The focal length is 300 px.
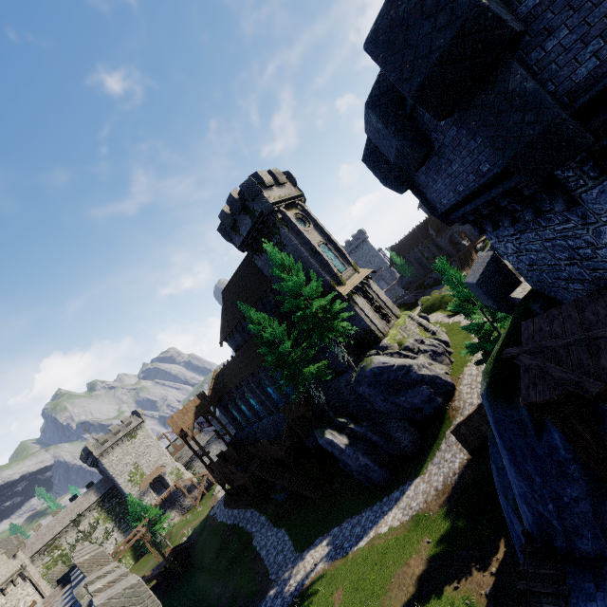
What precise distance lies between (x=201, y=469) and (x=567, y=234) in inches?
3128

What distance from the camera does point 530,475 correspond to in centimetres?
750

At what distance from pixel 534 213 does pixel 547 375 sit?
321cm

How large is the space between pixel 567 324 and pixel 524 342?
0.84 m

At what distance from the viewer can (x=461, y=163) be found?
634cm

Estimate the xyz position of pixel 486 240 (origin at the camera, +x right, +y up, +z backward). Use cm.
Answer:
(3256, 1125, -5412)

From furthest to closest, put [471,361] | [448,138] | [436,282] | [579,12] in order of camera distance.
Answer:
[436,282]
[471,361]
[448,138]
[579,12]

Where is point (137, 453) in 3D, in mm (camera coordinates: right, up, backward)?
(-34243, -30926, -62438)

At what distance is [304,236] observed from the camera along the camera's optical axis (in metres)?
29.7

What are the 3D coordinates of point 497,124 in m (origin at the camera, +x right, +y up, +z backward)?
(3.02, 2.78, -4.73)

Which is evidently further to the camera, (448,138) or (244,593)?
(244,593)

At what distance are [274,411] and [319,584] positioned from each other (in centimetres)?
1826

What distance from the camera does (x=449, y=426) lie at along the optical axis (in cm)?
2252

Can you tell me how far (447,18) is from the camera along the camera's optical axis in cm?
418

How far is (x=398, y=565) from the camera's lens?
1789cm

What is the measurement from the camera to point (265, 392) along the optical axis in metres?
37.6

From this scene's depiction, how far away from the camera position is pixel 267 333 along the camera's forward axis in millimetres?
27641

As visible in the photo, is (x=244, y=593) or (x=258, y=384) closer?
(x=244, y=593)

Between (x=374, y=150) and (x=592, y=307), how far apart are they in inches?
280

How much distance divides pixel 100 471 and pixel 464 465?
72.3 meters

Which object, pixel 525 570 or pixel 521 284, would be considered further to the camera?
pixel 521 284

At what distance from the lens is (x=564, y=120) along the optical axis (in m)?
4.24

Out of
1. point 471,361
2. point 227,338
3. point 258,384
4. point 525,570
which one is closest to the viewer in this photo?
point 525,570
